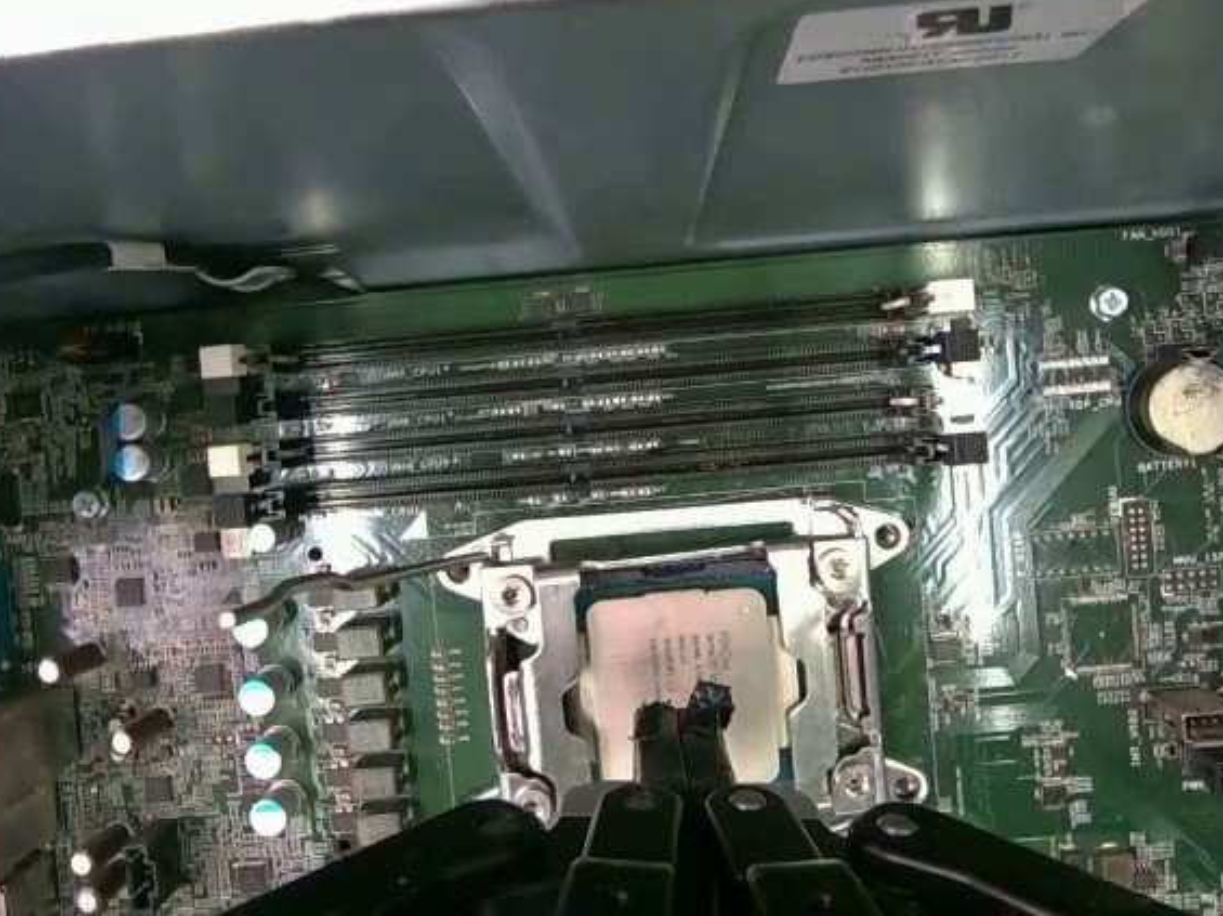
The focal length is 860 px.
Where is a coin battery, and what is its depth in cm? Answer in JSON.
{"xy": [1189, 403], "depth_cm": 18.1}
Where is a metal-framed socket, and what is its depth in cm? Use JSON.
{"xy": [524, 668], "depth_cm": 18.1}
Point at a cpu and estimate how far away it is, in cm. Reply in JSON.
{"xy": [661, 639], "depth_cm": 18.2}
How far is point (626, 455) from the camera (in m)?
0.19
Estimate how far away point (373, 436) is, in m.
0.19
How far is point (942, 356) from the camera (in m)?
0.17
